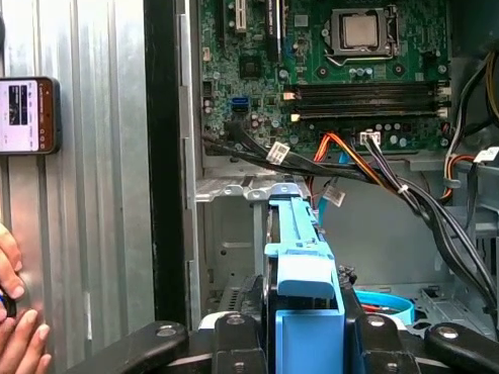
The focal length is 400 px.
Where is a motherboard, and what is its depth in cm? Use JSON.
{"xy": [325, 19], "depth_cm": 39.5}
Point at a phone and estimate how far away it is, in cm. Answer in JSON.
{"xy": [1, 115], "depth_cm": 40.2}
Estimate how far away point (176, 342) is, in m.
0.100
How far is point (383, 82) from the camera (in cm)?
39.0
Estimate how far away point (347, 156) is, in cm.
35.8
